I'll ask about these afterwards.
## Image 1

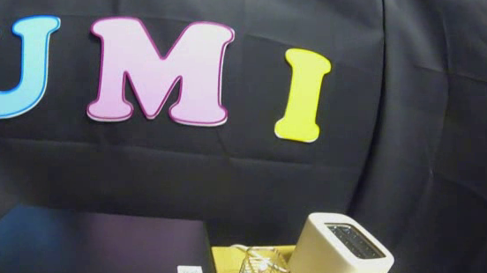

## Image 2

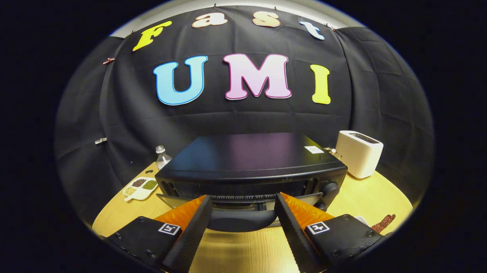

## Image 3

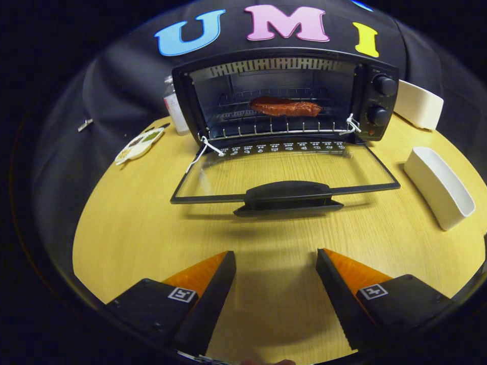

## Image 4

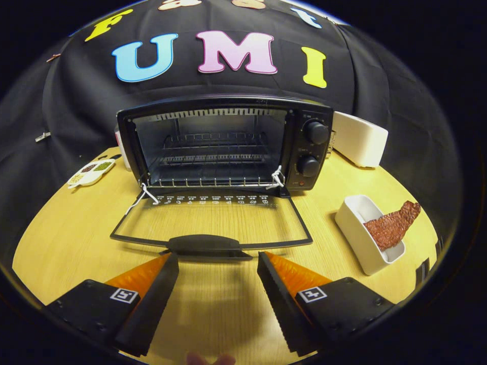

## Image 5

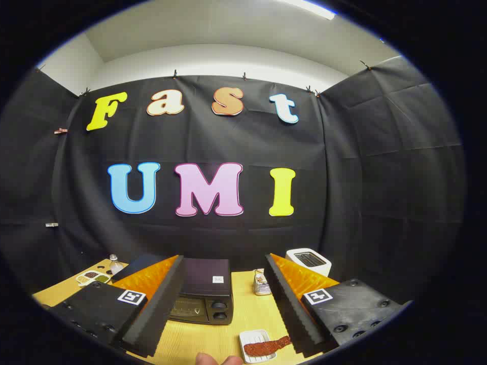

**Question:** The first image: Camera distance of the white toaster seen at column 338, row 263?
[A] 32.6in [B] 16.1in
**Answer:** [B]

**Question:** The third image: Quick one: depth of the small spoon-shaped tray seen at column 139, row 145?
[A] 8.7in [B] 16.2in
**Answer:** [B]

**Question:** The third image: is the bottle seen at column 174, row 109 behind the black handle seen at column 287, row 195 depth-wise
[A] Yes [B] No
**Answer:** [A]

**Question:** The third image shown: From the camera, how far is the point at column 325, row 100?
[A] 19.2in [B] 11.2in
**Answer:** [B]

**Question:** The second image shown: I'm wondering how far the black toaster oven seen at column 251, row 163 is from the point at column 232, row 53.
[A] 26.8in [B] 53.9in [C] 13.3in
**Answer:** [A]

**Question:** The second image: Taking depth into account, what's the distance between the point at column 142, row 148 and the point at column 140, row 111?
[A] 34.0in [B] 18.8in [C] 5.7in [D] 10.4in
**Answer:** [D]

